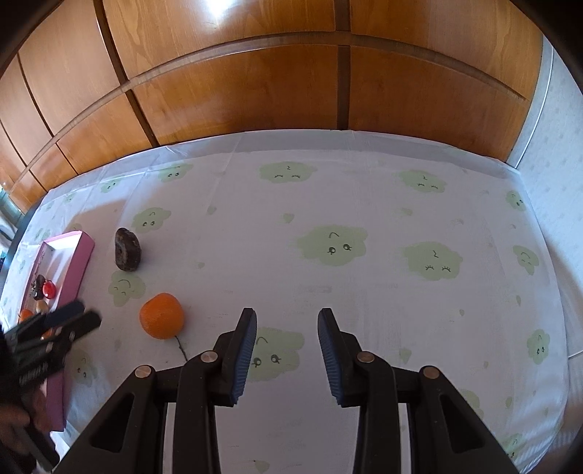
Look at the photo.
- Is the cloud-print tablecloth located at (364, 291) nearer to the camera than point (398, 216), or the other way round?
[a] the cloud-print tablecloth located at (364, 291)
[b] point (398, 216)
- a
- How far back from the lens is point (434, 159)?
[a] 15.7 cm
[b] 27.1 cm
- b
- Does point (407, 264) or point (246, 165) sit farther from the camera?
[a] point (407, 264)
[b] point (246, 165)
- b
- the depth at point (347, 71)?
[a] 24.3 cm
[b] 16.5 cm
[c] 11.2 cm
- a
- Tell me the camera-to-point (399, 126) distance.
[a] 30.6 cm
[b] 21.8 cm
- a
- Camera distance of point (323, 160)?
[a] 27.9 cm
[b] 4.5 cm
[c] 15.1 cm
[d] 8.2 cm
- a
